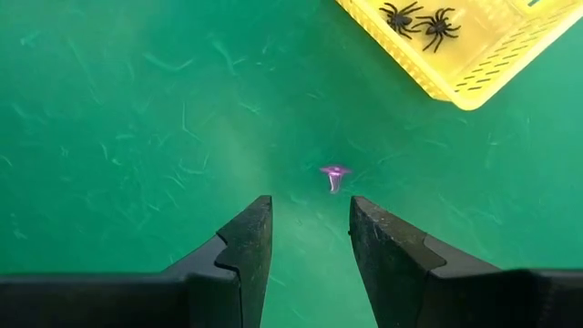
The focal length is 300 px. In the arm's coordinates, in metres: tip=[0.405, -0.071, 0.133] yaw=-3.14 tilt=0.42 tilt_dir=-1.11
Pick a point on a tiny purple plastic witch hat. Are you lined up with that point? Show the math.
Tiny purple plastic witch hat: at (334, 176)
Spot straight below the gripper: (337, 188)
Error right in the image ≈ -0.002 m
Error up in the image ≈ 0.010 m
Image right, in the arm's axes = (cos(yaw), sin(yaw)) = (cos(-3.14), sin(-3.14)) = (-1.000, -0.002)
Image up, in the arm's axes = (-sin(yaw), cos(yaw)) = (0.002, -1.000)
Move = error right × image right + error up × image up = -0.002 × (-1.000, -0.002) + 0.010 × (0.002, -1.000) = (0.002, -0.010) m
Target = tip + move = (0.405, -0.071) + (0.002, -0.010) = (0.407, -0.081) m
Length of the move = √(0.002² + (-0.010)²) = 0.010 m
Lined up (within 0.02 m)? 0.010 < 0.02, so yes
